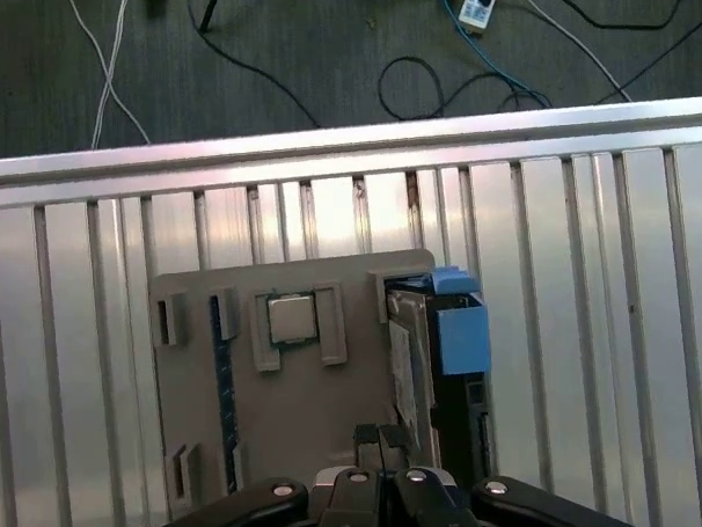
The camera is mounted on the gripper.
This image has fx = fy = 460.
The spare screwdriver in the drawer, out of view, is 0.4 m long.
> Check whether the distance from the camera to the point at (x=64, y=361) is below 200 millimetres. Return a boolean.
False
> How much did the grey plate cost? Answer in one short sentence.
I can't tell the grey plate's price from a photo.
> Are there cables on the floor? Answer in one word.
Yes
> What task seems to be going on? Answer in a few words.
Handling computer parts on a fixture
> Out of the grey holder tray located at (x=293, y=431) and the point at (x=293, y=129), which one is the farther away?
point at (x=293, y=129)
> Range to the point at (x=199, y=345) in millimetres? Leave out the unit.
330
> Which of the point at (x=388, y=481) and the small square silver chip located at (x=291, y=319) is at the greater distance from the camera?
small square silver chip located at (x=291, y=319)
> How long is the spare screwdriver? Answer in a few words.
0.4 m long
